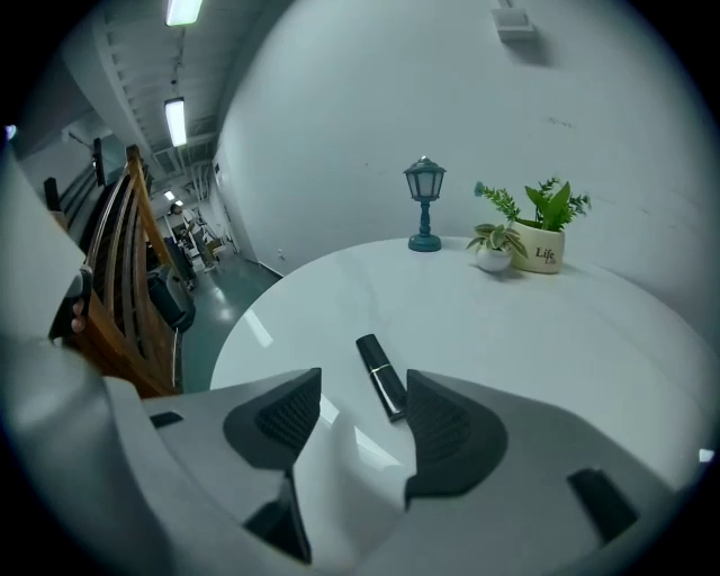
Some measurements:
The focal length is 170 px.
1. How far into the scene is the slim black lipstick tube near (383, 375), counting from the camera? A rough figure will do.
Roughly 0.12 metres from the viewpoint.
2. For this image, determine the depth of the spot at pixel (279, 173). A rough figure will do.
I'd estimate 0.97 metres.
3. Checking: how far is the spot at pixel (270, 172) from my camera right now? A rough figure will do.
Somewhere near 1.05 metres.
